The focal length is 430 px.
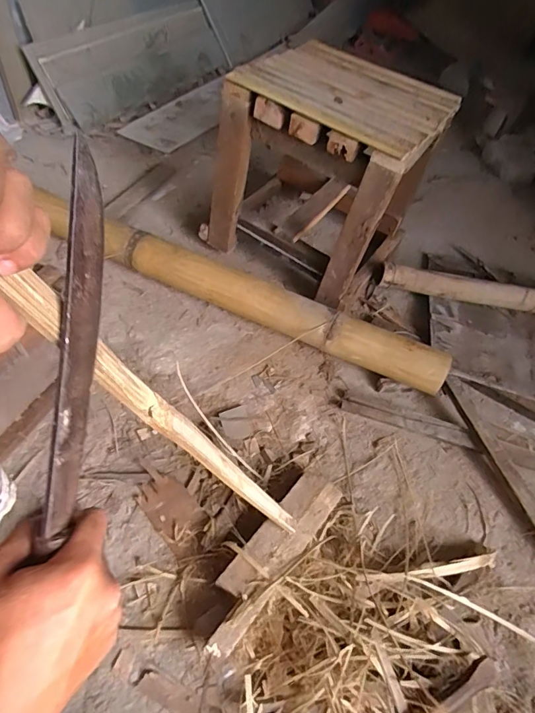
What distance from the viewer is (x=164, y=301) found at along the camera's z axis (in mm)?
1011

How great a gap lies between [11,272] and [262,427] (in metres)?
0.68

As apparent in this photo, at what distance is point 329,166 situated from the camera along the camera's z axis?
834 millimetres

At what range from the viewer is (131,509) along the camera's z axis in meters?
0.76

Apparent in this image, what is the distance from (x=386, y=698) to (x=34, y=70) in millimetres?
1769

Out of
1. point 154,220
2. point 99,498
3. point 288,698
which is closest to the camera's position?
point 288,698

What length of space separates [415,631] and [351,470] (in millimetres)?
271

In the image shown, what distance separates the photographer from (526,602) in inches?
28.30

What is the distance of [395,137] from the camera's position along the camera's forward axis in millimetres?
766

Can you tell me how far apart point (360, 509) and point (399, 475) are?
0.328 feet

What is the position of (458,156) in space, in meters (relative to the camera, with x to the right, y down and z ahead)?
(0.749, -0.786, 1.694)

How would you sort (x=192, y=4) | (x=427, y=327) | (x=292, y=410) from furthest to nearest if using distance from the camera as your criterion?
(x=192, y=4), (x=427, y=327), (x=292, y=410)

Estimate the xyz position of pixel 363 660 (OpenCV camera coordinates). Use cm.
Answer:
(13.8, 43.8, 62.2)

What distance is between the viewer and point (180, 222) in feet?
3.94

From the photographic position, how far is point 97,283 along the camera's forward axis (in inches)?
10.52

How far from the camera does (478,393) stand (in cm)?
94.3

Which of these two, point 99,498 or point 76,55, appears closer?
point 99,498

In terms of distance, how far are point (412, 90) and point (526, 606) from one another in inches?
40.24

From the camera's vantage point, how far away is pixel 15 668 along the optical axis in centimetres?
22.2

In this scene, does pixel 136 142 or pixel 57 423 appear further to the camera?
pixel 136 142

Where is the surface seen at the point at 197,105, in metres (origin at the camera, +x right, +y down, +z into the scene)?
(-0.258, -0.931, 1.601)

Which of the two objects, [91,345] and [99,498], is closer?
[91,345]

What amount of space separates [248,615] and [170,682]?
0.15 metres
